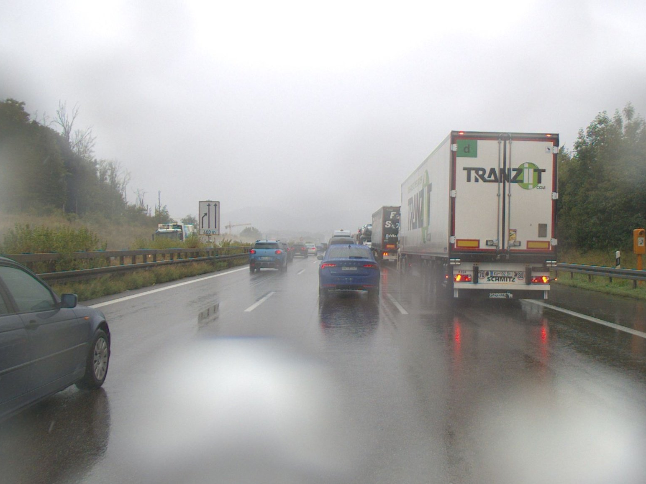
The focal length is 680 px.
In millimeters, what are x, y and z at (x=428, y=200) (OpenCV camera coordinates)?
(2515, -946, 15974)

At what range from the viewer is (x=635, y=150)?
96.8 feet

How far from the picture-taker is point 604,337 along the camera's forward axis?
598 inches

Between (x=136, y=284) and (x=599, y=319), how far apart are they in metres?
14.1

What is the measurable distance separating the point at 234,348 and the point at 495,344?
15.7m

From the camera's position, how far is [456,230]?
623 inches

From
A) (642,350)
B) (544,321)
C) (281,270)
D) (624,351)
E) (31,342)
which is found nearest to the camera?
(31,342)

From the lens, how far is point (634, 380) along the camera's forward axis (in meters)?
7.46

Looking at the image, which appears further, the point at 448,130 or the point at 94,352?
the point at 448,130

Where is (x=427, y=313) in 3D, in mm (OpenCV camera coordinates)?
(2480, 1607, 15871)

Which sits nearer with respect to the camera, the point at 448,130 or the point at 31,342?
the point at 31,342

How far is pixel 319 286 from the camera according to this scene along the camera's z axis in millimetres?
18411

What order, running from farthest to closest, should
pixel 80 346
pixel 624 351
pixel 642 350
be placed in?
pixel 642 350 → pixel 624 351 → pixel 80 346

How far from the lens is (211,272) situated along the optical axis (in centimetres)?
3508

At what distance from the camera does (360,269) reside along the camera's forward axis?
18.5m

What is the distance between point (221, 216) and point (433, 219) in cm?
2727

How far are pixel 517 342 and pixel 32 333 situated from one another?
36670mm

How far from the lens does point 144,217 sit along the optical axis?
41.1 m

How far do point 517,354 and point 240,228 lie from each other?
18223mm

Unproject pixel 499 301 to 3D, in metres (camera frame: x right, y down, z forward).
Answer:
(10.48, 3.37, 39.66)

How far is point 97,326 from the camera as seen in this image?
696cm

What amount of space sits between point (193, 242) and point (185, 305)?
340 inches

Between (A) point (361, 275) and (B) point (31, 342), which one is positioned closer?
(B) point (31, 342)
